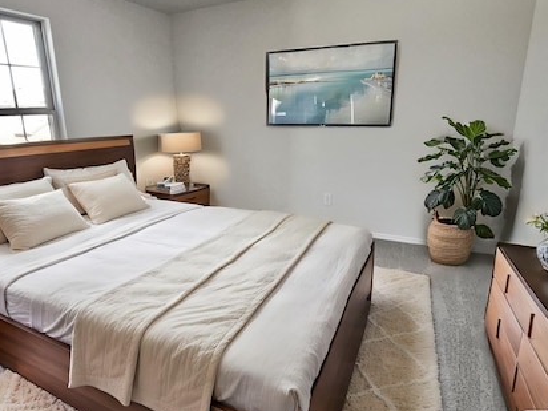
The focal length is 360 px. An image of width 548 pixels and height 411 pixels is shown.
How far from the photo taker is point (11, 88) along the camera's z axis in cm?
275

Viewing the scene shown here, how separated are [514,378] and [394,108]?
98.4 inches

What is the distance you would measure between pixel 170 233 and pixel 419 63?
2741mm

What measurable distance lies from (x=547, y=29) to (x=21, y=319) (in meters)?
3.87

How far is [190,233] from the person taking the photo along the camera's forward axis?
2.38 metres

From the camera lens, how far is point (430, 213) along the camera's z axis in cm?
366

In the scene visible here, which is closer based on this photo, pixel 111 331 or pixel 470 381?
pixel 111 331

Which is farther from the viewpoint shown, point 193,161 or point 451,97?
point 193,161

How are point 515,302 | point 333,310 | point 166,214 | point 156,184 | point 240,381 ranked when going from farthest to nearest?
point 156,184
point 166,214
point 515,302
point 333,310
point 240,381

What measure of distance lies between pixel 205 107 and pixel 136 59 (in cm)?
95

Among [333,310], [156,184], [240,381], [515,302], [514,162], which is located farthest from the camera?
[156,184]

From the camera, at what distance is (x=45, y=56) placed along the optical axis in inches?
117

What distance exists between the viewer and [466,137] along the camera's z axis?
10.8 feet

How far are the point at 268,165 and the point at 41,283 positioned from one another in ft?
9.46

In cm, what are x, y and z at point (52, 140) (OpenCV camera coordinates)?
(-200, -59, 300)

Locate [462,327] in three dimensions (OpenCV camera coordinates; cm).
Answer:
(117, 77, 240)

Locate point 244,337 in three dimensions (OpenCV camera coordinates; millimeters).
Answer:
(-118, 478, 1307)

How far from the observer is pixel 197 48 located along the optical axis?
4.15 meters

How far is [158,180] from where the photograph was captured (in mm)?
4282

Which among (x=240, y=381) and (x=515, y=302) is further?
(x=515, y=302)

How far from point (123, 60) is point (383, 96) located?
8.89 feet

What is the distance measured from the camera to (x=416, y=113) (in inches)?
138

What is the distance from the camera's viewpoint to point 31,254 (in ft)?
6.55
